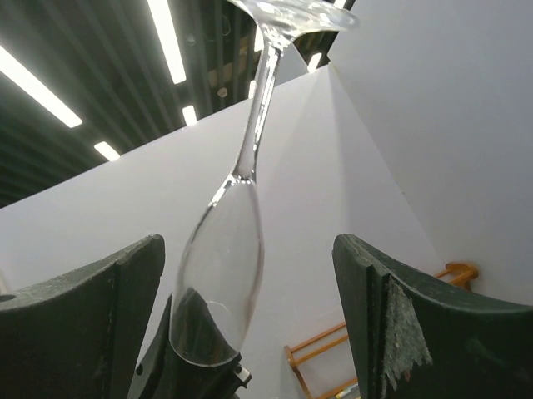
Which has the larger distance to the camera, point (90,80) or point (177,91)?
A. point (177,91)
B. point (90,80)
A

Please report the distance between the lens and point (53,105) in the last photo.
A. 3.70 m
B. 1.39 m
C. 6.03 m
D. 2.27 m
D

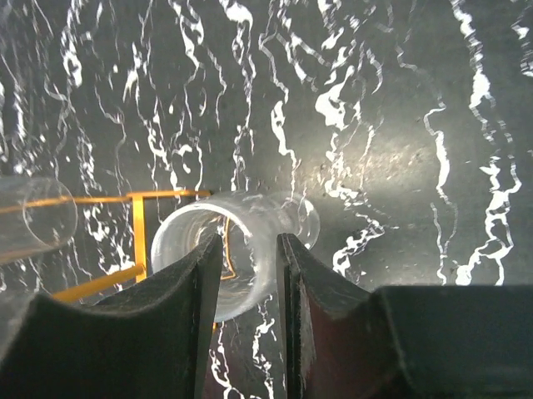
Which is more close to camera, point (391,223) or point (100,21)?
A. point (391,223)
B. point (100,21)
A

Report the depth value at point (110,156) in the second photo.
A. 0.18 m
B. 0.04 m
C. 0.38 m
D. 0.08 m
C

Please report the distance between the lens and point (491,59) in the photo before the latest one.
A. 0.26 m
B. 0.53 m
B

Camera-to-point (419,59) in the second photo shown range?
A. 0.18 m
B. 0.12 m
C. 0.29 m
C

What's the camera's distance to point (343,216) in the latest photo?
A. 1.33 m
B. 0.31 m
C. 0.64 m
B

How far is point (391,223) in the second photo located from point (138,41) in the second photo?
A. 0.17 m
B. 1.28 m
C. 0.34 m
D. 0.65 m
C

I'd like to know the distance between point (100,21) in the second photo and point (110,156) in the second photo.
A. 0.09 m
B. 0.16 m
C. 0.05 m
B

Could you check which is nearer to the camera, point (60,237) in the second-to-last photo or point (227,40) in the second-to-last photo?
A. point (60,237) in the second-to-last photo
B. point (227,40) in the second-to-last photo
A

